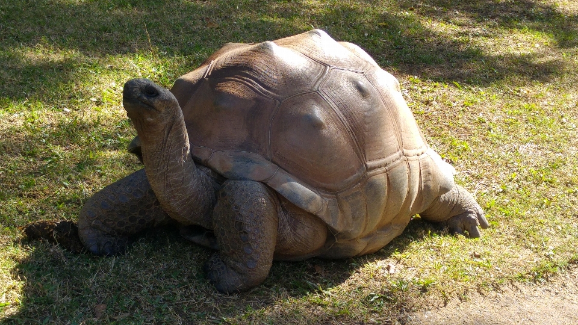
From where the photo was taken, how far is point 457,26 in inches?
337

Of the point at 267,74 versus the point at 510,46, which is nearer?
the point at 267,74

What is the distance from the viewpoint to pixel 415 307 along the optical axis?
12.1 feet

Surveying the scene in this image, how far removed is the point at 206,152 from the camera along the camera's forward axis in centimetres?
350

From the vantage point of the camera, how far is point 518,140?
5.96 m

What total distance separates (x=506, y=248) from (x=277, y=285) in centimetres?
193

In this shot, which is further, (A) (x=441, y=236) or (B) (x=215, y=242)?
(A) (x=441, y=236)

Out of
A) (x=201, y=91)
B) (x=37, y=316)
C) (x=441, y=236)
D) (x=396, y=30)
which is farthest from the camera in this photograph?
(x=396, y=30)

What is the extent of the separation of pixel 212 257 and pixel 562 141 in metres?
4.22

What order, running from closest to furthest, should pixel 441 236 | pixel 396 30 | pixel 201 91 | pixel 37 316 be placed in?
pixel 37 316
pixel 201 91
pixel 441 236
pixel 396 30

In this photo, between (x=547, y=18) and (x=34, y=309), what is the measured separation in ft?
29.2

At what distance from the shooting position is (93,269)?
3.54 m

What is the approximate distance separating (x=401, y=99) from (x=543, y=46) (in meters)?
5.02

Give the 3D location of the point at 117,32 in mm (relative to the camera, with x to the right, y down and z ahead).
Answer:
(-2001, -1516, 6633)

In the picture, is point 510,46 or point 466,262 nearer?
point 466,262

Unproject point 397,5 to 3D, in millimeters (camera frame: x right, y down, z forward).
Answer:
(1694, -2468, 8898)

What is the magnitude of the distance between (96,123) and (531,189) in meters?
4.02

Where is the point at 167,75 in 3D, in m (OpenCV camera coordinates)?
(-1.28, -0.92, 5.98)

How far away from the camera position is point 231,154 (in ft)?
11.3

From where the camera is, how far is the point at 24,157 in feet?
15.1

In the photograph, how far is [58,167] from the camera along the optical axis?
14.9ft

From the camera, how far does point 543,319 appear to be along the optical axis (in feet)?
12.4

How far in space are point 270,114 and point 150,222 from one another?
44.4 inches
